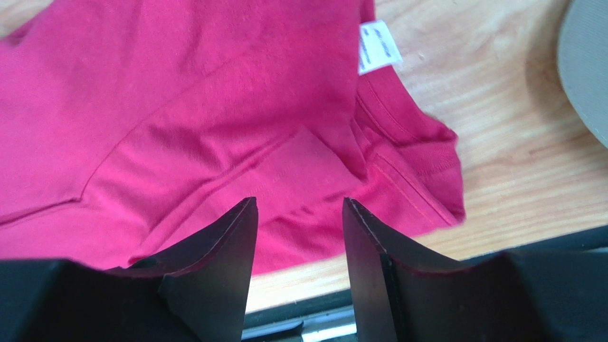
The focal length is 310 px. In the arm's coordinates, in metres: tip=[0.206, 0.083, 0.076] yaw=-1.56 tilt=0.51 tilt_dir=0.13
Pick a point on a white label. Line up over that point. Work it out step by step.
White label: at (378, 52)
Going straight down, the gripper lands at: (305, 167)
Offset right in the image ≈ 0.042 m
Offset up in the image ≈ 0.070 m
Image right, in the arm's axes = (cos(yaw), sin(yaw)) = (cos(-1.56), sin(-1.56)) = (0.011, -1.000)
Image up, in the arm's axes = (-sin(yaw), cos(yaw)) = (1.000, 0.011)
Move = offset right × image right + offset up × image up = 0.042 × (0.011, -1.000) + 0.070 × (1.000, 0.011) = (0.070, -0.041) m
Goal = tip + move = (0.206, 0.083) + (0.070, -0.041) = (0.276, 0.042) m
Length of the move = √(0.070² + (-0.041)²) = 0.081 m
Lined up before the move (within 0.02 m)? 0.081 ≥ 0.02, so no
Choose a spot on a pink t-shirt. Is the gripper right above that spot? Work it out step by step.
Pink t-shirt: at (188, 105)
Going straight down, the gripper lands at: (305, 167)
Offset right in the image ≈ -0.073 m
Offset up in the image ≈ 0.040 m
Image right, in the arm's axes = (cos(yaw), sin(yaw)) = (cos(-1.56), sin(-1.56)) = (0.011, -1.000)
Image up, in the arm's axes = (-sin(yaw), cos(yaw)) = (1.000, 0.011)
Move = offset right × image right + offset up × image up = -0.073 × (0.011, -1.000) + 0.040 × (1.000, 0.011) = (0.039, 0.073) m
Goal = tip + move = (0.206, 0.083) + (0.039, 0.073) = (0.245, 0.156) m
Length of the move = √(0.039² + 0.073²) = 0.083 m
Lined up (within 0.02 m)? 0.083 ≥ 0.02, so no
